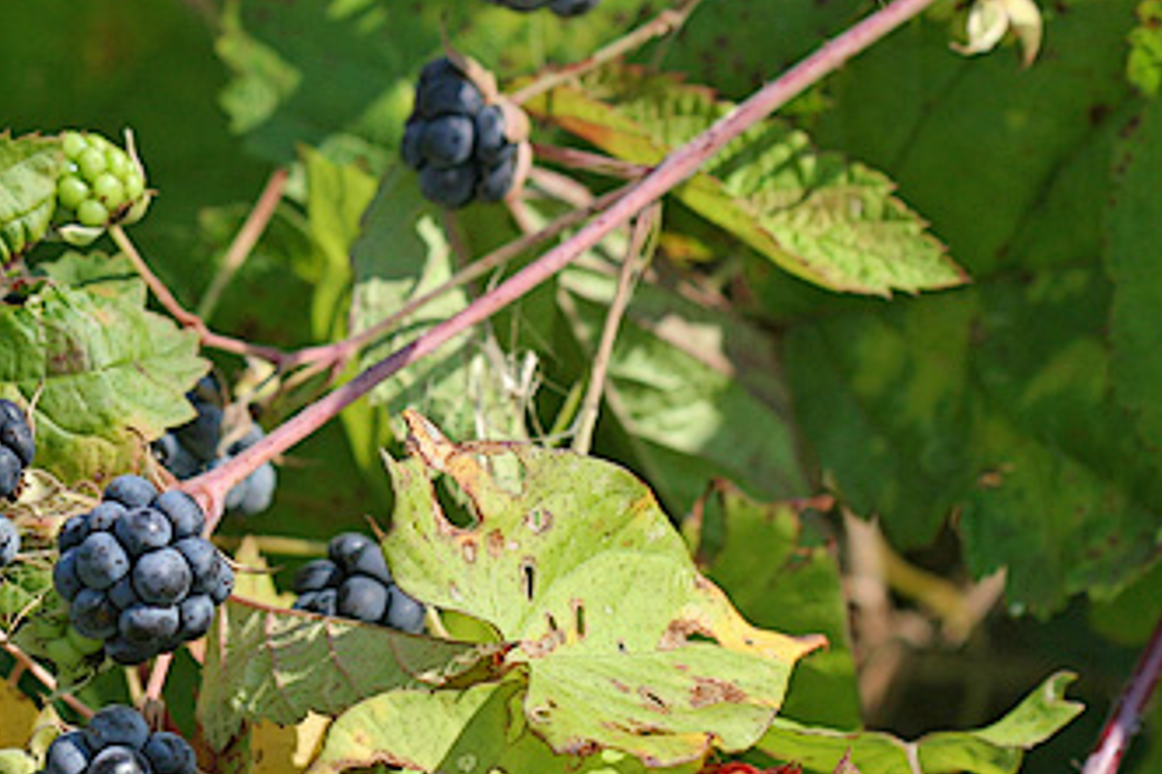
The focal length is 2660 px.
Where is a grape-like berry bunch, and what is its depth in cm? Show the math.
Position in the image: (141, 572)
Edge pixels: (124, 478), (155, 656)
Apparent span = sqrt((155 - 124)^2 + (656 - 478)^2) = 181 px
Real span ≈ 1.5 cm
Distance = focal length * real span / apparent span = 2660 * 1.5 / 181 = 22.0 cm
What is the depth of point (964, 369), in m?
0.302
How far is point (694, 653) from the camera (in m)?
0.224
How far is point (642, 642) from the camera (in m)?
0.223
